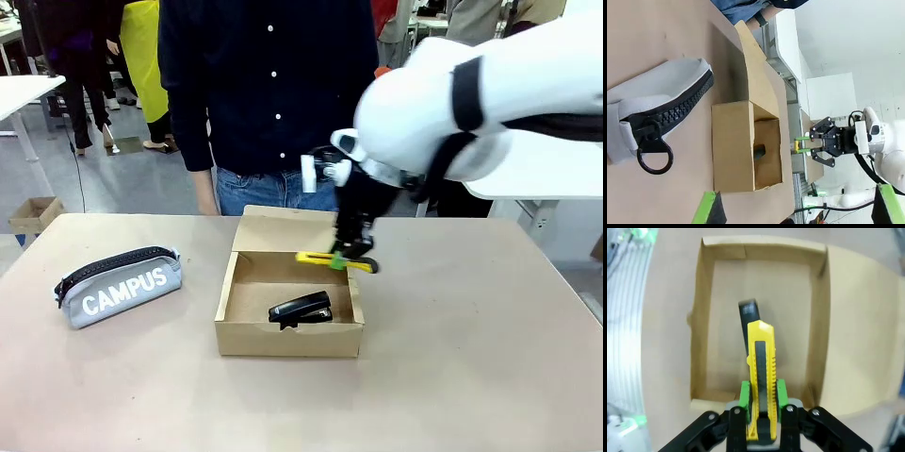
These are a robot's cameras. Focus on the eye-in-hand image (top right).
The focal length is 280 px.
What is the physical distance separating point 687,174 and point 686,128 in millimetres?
80

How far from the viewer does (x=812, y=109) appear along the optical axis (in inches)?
96.43

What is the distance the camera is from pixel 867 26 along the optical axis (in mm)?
2600

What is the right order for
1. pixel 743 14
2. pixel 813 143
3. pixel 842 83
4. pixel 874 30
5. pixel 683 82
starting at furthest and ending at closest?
pixel 874 30, pixel 842 83, pixel 743 14, pixel 813 143, pixel 683 82

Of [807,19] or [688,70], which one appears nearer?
[688,70]

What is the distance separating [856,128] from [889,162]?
133 millimetres

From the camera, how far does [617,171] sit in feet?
1.049

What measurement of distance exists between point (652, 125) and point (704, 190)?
26.1 cm

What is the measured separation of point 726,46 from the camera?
685 mm

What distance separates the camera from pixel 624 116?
0.896 ft

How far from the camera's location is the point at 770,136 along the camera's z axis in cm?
77.3

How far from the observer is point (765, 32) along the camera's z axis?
131.9 cm

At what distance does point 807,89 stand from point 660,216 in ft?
7.241

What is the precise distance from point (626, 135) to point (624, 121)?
1.8cm

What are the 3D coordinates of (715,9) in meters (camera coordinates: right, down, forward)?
(-0.101, -0.247, 0.643)

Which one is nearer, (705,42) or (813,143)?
(705,42)

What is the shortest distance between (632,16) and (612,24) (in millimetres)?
47

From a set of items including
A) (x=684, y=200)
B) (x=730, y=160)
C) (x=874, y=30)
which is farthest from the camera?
(x=874, y=30)

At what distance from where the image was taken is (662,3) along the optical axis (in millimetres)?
442

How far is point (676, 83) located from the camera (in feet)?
1.124

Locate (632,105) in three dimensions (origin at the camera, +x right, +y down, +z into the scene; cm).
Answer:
(-12.9, -0.7, 27.4)

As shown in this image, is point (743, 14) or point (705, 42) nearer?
point (705, 42)

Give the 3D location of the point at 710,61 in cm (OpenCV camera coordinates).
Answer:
(-10.0, -11.0, 60.2)
